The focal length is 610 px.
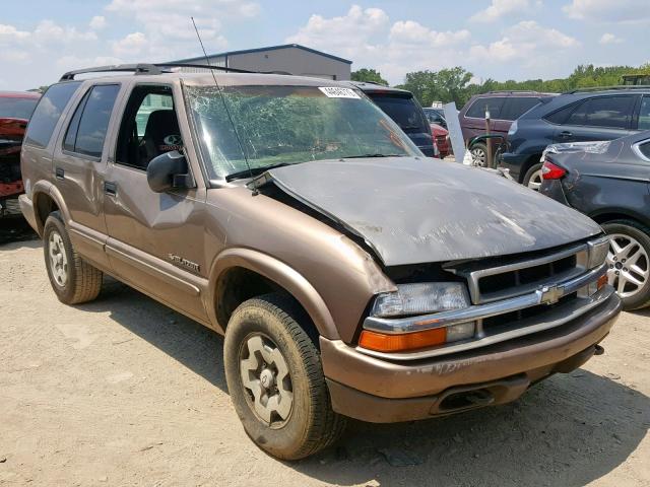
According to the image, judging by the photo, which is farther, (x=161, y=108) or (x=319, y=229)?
(x=161, y=108)

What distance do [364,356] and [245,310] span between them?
2.62ft

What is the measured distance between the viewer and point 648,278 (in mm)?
4938

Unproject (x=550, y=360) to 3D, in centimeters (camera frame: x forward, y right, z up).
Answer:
(273, 102, -53)

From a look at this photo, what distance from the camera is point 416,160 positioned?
3.82m

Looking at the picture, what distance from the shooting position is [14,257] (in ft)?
23.5

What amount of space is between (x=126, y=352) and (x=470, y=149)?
1074cm

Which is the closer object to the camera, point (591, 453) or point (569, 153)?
point (591, 453)

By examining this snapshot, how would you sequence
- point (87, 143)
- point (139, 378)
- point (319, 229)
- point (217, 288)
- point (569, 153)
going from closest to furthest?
1. point (319, 229)
2. point (217, 288)
3. point (139, 378)
4. point (87, 143)
5. point (569, 153)

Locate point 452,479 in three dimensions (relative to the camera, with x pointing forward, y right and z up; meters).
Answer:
(2.90, 0.61, -1.13)

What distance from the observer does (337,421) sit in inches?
111

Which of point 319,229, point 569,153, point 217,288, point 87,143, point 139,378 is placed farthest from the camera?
point 569,153

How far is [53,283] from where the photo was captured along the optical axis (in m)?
5.54

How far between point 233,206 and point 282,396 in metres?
1.01

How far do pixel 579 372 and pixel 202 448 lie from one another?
8.20ft

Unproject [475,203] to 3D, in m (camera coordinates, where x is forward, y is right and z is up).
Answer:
(3.00, 0.75, 0.20)

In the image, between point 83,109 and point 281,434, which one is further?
point 83,109

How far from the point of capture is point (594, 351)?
313cm

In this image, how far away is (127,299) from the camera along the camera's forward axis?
5.55 m

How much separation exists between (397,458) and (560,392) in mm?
1299

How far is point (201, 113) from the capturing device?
3.64 metres

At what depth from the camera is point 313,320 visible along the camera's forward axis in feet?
8.77

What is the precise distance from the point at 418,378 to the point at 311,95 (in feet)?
7.58
